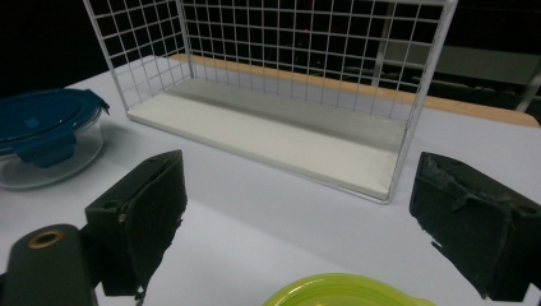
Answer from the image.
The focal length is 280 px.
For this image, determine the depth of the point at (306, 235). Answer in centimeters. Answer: Around 25.7 cm.
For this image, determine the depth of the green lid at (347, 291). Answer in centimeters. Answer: Around 18.0 cm.
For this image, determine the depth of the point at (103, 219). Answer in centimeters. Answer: Around 5.9 cm.
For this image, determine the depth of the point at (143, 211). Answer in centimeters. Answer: Around 6.7 cm.
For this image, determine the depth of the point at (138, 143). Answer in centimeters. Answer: Around 38.3 cm.
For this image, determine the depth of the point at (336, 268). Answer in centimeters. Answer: Around 23.1 cm.
